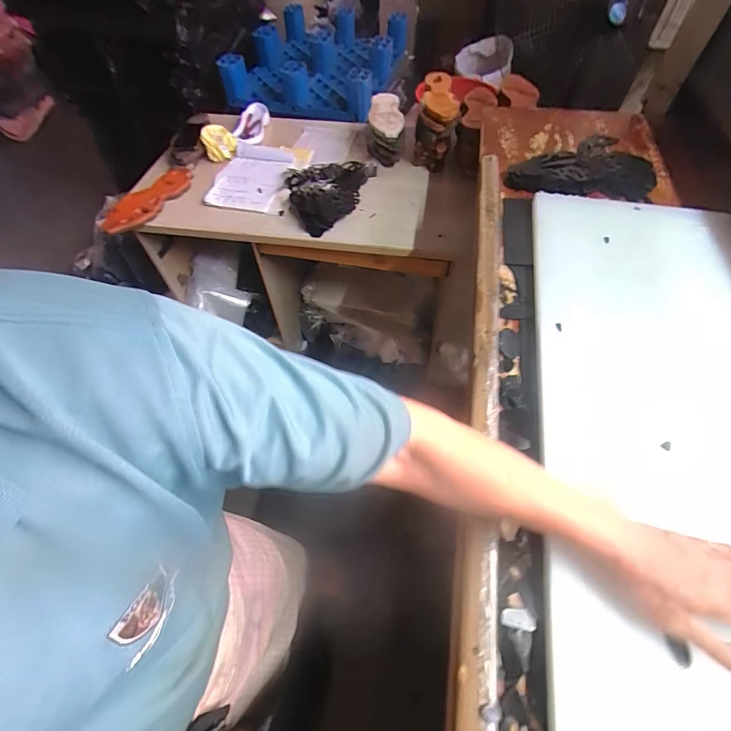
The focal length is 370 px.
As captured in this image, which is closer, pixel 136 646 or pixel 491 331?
pixel 136 646

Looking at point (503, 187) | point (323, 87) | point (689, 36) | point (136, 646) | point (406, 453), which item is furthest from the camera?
point (323, 87)

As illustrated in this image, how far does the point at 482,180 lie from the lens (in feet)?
2.512

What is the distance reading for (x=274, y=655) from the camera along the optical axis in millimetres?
545

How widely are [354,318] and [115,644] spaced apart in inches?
51.52

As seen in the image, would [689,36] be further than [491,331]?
Yes

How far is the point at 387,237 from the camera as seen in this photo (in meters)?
0.983

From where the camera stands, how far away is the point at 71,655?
17.4 cm

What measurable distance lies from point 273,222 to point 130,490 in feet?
3.243

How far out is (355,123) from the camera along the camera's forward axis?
137.1cm

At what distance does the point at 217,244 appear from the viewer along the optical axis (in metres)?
1.080

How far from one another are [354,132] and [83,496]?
153.0 cm

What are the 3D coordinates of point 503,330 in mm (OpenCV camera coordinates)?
(217, -55, 576)

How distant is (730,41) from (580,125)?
0.298 metres

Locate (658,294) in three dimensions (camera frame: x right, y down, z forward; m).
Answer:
(0.483, -0.116, 0.603)

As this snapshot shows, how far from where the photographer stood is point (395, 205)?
3.467 feet

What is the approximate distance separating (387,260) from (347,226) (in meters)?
0.142

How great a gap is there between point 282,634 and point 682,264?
86.6cm

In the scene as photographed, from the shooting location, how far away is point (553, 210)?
0.706 m

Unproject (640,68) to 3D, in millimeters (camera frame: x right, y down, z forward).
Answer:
(1300, -1402, 1731)

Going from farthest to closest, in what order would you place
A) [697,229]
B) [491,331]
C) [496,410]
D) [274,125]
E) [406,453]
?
[274,125]
[697,229]
[491,331]
[496,410]
[406,453]

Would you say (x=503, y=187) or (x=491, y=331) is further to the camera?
(x=503, y=187)

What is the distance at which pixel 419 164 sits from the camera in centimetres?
122.0
